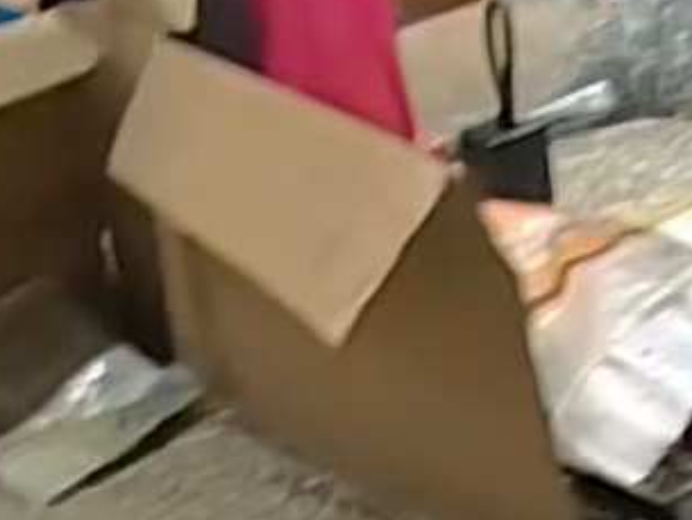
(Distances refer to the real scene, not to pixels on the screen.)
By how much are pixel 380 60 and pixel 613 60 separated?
49.7 cm

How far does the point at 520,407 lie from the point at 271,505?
9.74 inches

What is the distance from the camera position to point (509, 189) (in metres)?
1.077

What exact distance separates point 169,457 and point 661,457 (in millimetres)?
334

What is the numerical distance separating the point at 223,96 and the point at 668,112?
771mm

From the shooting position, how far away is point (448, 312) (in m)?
0.673

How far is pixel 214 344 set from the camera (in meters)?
0.988

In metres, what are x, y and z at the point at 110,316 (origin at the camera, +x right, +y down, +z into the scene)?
(-0.182, 0.044, 1.145)

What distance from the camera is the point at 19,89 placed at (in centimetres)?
95.9

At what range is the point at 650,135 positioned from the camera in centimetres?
139.6

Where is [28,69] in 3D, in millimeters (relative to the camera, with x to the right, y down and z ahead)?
(-206, -124, 961)

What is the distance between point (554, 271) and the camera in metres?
0.865

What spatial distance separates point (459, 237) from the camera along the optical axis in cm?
61.7

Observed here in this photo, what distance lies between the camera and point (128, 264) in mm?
1142

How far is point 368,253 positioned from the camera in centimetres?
63.1

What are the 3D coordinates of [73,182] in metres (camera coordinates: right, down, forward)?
(-0.201, -0.057, 1.093)
